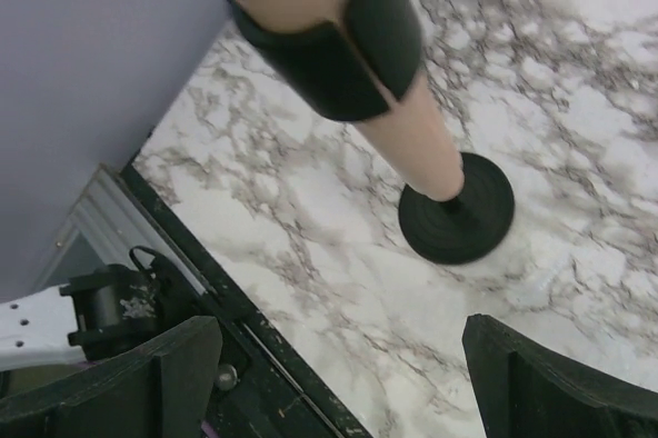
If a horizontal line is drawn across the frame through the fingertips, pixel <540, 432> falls below it.
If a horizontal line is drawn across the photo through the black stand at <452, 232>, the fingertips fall below it.
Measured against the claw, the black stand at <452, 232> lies right.
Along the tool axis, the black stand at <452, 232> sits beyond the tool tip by 20.6 cm.
